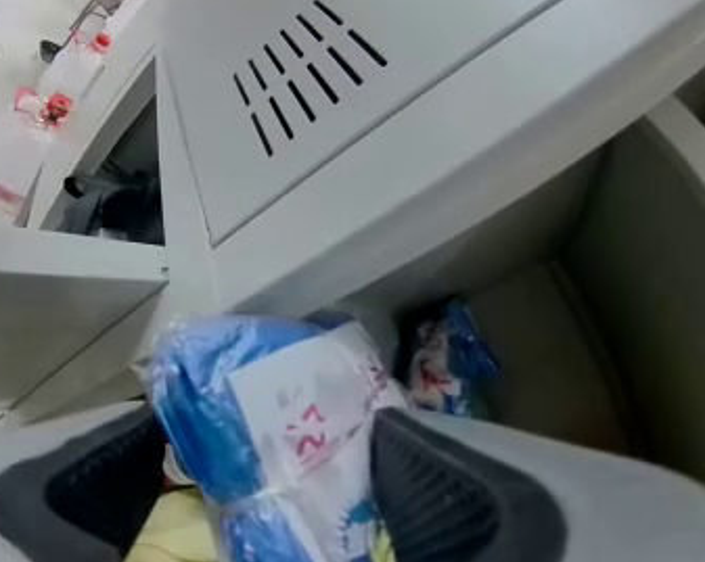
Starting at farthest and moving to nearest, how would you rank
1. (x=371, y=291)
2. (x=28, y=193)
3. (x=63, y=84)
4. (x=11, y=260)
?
(x=63, y=84)
(x=28, y=193)
(x=371, y=291)
(x=11, y=260)

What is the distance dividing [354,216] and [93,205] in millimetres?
281

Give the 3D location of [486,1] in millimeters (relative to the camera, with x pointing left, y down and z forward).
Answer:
(-54, -95, 89)

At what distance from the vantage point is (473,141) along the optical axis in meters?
0.088

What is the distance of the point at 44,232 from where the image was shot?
8.4 cm

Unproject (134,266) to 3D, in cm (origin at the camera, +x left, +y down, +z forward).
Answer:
(9.8, -0.5, 12.1)

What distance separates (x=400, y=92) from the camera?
0.327ft

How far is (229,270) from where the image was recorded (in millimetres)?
119

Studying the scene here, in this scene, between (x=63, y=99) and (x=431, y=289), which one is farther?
(x=63, y=99)

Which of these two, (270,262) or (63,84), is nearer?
(270,262)

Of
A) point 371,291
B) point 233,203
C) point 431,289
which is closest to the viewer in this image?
point 233,203

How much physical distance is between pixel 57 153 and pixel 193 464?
645mm

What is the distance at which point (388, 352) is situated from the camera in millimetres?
294

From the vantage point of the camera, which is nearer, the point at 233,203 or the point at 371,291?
the point at 233,203

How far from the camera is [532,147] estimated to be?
89mm

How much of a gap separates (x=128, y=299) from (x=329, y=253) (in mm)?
110

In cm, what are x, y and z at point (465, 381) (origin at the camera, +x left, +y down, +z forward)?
(-8.2, 7.1, 22.9)

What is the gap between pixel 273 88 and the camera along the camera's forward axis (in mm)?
125

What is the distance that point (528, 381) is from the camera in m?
0.418

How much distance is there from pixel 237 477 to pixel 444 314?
1.039 ft

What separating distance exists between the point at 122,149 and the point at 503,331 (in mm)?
553

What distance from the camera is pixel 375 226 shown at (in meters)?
0.099

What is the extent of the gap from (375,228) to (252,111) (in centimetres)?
8.4
